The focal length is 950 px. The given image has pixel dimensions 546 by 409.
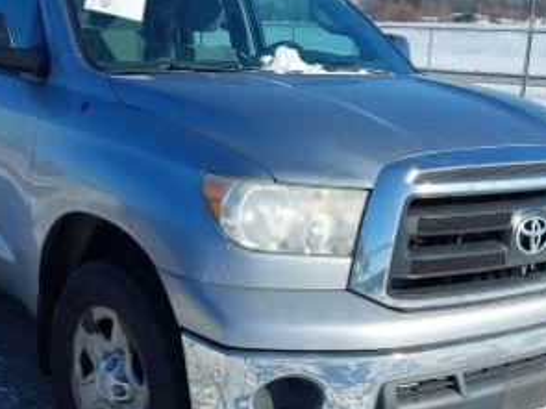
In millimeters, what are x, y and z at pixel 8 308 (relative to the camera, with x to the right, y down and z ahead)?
(-1426, 558, 5073)

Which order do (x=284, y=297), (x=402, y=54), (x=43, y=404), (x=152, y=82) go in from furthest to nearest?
(x=402, y=54) → (x=43, y=404) → (x=152, y=82) → (x=284, y=297)

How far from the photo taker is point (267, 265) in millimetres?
2628

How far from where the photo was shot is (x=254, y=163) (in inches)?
106

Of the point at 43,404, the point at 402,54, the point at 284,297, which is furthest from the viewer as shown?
the point at 402,54

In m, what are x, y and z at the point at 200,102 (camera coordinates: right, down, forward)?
(-0.23, -0.32, 3.04)

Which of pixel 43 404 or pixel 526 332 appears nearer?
pixel 526 332

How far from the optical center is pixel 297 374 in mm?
2628

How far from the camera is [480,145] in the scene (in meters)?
2.95

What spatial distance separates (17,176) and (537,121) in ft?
6.19

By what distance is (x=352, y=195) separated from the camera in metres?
2.69

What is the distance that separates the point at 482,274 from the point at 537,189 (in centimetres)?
33

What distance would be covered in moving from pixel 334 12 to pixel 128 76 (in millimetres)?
1628

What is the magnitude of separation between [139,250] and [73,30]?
3.27 ft

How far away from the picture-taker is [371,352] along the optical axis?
263cm

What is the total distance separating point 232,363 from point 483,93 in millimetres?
1745

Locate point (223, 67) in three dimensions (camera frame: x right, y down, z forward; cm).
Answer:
(-19, -53, 371)

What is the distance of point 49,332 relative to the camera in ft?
11.7

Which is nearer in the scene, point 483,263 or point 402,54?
point 483,263

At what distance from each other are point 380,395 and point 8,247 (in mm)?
1699

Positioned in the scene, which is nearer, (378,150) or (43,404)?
(378,150)

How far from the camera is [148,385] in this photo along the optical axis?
9.26ft

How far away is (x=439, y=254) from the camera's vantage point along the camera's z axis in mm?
2776
